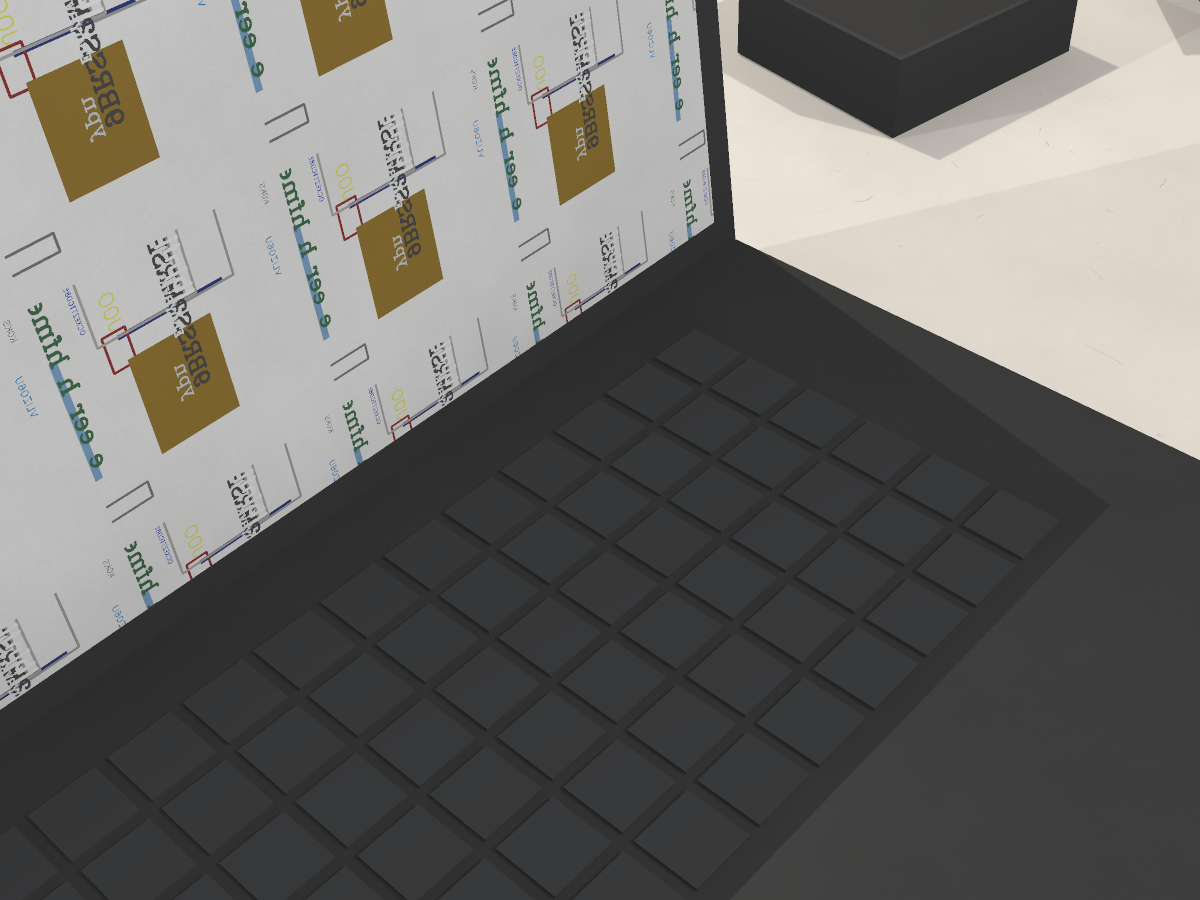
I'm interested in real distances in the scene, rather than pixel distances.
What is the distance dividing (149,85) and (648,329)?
16.4 centimetres

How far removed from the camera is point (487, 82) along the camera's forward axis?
14.46 inches

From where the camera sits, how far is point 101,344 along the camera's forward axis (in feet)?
1.037

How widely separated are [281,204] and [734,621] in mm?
133

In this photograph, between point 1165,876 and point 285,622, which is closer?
point 1165,876

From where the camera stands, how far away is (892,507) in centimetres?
37.4

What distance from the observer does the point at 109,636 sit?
1.131 feet

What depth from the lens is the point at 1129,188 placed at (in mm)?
491

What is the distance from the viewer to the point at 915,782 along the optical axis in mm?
318

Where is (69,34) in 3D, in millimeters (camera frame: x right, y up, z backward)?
(-96, 75, -288)

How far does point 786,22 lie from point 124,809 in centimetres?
34.2

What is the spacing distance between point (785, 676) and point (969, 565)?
5.4 centimetres

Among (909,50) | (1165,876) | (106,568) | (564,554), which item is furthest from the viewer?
(909,50)

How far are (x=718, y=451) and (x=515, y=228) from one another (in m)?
0.074

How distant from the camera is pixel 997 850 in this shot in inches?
12.05

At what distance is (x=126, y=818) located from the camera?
31.8cm

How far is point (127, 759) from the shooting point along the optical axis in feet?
1.078

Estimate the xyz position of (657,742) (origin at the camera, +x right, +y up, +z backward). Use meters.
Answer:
(0.012, -0.060, -0.327)

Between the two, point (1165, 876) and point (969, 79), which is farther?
point (969, 79)

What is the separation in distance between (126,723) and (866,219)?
0.873 feet

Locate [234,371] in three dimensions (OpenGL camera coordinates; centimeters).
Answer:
(-7.9, 1.7, -34.3)

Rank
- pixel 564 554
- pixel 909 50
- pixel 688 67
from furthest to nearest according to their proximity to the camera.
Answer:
pixel 909 50 > pixel 688 67 > pixel 564 554

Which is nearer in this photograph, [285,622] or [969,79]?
[285,622]
